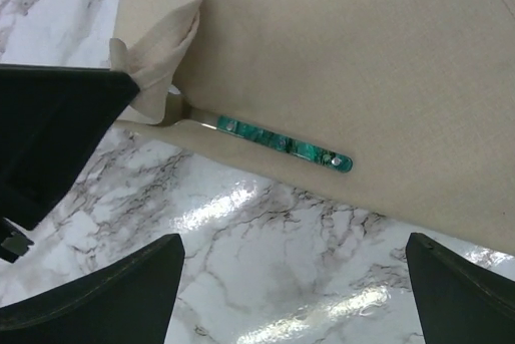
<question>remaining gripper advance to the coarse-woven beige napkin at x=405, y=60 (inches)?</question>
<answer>I'd say 7.1 inches.</answer>
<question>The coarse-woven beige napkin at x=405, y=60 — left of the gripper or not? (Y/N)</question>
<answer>N</answer>
